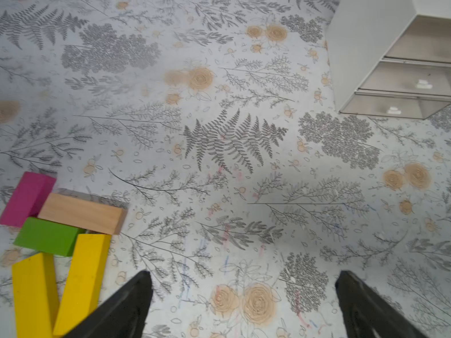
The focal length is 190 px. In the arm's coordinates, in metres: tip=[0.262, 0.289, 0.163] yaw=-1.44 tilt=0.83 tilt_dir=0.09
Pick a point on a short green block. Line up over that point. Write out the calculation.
Short green block: pixel (47, 237)
Going straight down, the gripper lands at: (240, 264)
Offset right in the picture: about -0.223 m
Offset up in the picture: about 0.027 m
Picture right, in the arm's axes = (cos(yaw), sin(yaw)) = (cos(-1.44), sin(-1.44)) = (0.130, -0.991)
Picture up, in the arm's axes = (-sin(yaw), cos(yaw)) = (0.991, 0.130)
Move = offset right * picture right + offset up * picture up = -0.223 * (0.130, -0.991) + 0.027 * (0.991, 0.130) = (-0.002, 0.225) m
New position = tip + move = (0.262, 0.289) + (-0.002, 0.225) = (0.260, 0.514) m
Length of the move = sqrt((-0.002)^2 + 0.225^2) = 0.225 m
Lined up before the move (within 0.02 m)? 0.225 >= 0.02, so no
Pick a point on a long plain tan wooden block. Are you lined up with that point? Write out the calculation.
Long plain tan wooden block: pixel (99, 217)
Going straight down, the gripper lands at: (240, 264)
Offset right in the picture: about -0.170 m
Offset up in the picture: about 0.048 m
Picture right, in the arm's axes = (cos(yaw), sin(yaw)) = (cos(-1.44), sin(-1.44)) = (0.130, -0.991)
Picture up, in the arm's axes = (-sin(yaw), cos(yaw)) = (0.991, 0.130)
Move = offset right * picture right + offset up * picture up = -0.170 * (0.130, -0.991) + 0.048 * (0.991, 0.130) = (0.025, 0.175) m
New position = tip + move = (0.262, 0.289) + (0.025, 0.175) = (0.287, 0.464) m
Length of the move = sqrt(0.025^2 + 0.175^2) = 0.177 m
Lined up (within 0.02 m)? 0.177 >= 0.02, so no
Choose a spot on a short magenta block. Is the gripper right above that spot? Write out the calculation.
Short magenta block: pixel (36, 184)
Going straight down, the gripper lands at: (240, 264)
Offset right in the picture: about -0.254 m
Offset up in the picture: about 0.085 m
Picture right, in the arm's axes = (cos(yaw), sin(yaw)) = (cos(-1.44), sin(-1.44)) = (0.130, -0.991)
Picture up, in the arm's axes = (-sin(yaw), cos(yaw)) = (0.991, 0.130)
Move = offset right * picture right + offset up * picture up = -0.254 * (0.130, -0.991) + 0.085 * (0.991, 0.130) = (0.051, 0.263) m
New position = tip + move = (0.262, 0.289) + (0.051, 0.263) = (0.313, 0.552) m
Length of the move = sqrt(0.051^2 + 0.263^2) = 0.268 m
Lined up (within 0.02 m)? 0.268 >= 0.02, so no
